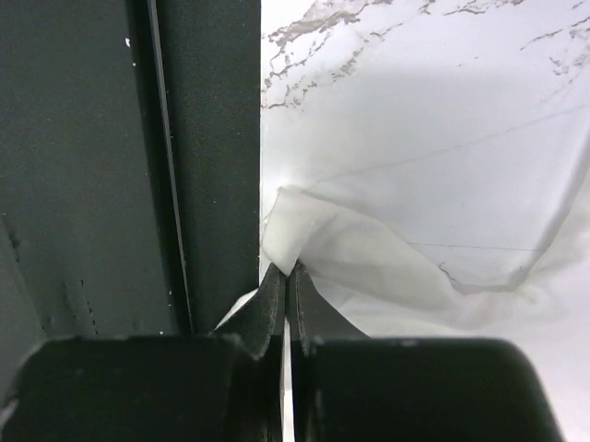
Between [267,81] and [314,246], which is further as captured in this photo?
[314,246]

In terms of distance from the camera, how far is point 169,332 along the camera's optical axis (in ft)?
0.56

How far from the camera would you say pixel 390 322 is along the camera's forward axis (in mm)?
158

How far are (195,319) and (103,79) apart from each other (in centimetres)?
11.0

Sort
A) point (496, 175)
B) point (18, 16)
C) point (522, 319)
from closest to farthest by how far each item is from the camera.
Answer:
point (18, 16)
point (496, 175)
point (522, 319)

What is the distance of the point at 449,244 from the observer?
143mm

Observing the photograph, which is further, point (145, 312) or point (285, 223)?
point (145, 312)

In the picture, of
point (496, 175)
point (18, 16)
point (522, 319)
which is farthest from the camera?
point (522, 319)

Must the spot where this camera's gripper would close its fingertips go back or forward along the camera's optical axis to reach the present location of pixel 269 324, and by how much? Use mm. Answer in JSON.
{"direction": "back", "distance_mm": 64}

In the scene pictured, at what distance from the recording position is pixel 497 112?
0.12 m

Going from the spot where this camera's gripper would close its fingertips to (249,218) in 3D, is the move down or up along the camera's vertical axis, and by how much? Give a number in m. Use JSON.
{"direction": "up", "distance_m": 0.022}

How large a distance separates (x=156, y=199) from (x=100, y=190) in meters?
0.02

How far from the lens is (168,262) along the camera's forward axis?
5.99 inches

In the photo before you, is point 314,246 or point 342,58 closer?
point 342,58

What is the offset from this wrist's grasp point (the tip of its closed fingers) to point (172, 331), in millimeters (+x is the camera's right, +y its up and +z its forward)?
(-55, -31, 20)

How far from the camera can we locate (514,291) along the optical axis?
0.497ft

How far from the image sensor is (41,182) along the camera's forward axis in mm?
132

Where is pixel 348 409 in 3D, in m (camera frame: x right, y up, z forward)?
(0.005, -0.016, 0.030)

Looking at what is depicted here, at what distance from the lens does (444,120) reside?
12.1 centimetres

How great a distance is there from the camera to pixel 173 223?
14.6cm

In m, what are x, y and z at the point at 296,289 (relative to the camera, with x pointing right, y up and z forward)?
(0.001, -0.021, 0.111)

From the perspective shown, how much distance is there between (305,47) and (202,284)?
0.342ft

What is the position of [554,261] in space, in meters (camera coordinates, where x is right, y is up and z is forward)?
(0.104, -0.016, 0.142)

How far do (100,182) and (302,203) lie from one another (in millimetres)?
75

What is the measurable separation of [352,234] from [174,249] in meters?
0.07

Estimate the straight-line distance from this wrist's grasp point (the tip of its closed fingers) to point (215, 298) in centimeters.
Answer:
3.7

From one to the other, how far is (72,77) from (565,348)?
0.738 feet
